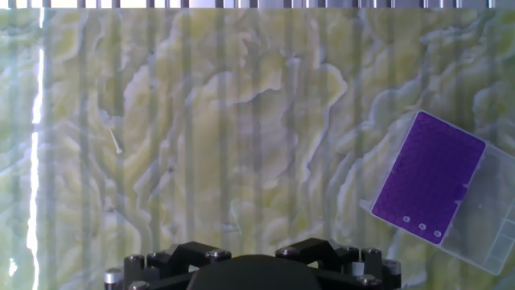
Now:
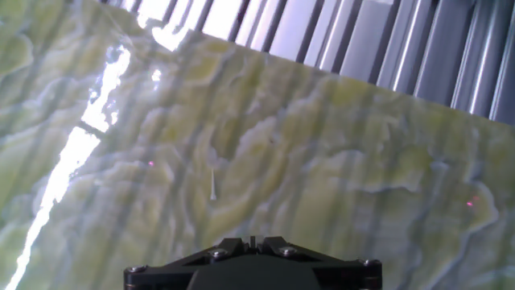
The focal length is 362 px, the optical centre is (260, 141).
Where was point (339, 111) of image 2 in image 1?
[199, 42]
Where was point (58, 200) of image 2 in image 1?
out of view
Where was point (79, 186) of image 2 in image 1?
[2, 182]
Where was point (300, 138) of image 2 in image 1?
[175, 76]
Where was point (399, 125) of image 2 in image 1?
[252, 38]
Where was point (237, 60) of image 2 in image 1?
[94, 22]
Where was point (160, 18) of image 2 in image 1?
[7, 7]
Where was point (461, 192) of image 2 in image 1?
[315, 77]
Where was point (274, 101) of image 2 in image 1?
[141, 50]
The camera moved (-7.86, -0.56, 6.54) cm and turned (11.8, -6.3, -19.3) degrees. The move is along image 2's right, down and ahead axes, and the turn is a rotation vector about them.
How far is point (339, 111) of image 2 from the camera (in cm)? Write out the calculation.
In image 1: (199, 42)
Lens distortion: small
With the camera's turn undone = (199, 42) rotated by (-11.8, 6.3, 19.3) degrees = (263, 111)
Parallax in x = 263 − 339 = -76 px
Pixels from centre = 263 − 260 = 3 px
Depth = (focal length × move right − pixels from centre × move ahead) / parallax = (362 × (-7.86) − 3 × 6.54) / (-76) = (-2845.32 − 19.62) / (-76) = -2864.94 / (-76) = 37.7 cm
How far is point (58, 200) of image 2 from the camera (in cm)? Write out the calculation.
In image 1: out of view, so can't triangulate
Estimated depth ≈ 37.5 cm
